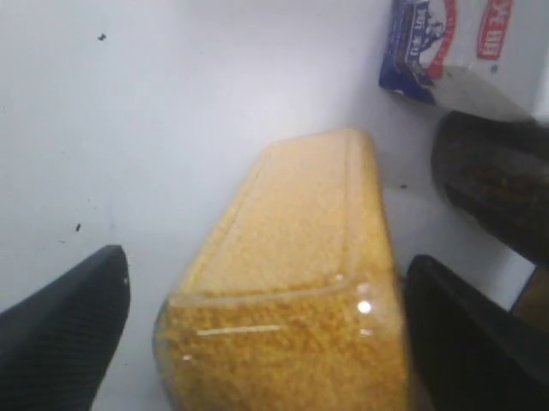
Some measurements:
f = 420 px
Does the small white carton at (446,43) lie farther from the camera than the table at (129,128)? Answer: Nope
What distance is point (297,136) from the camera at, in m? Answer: Approximately 0.216 meters
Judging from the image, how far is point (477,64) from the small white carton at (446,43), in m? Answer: Approximately 0.021 meters
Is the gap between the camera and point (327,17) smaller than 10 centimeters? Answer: Nope
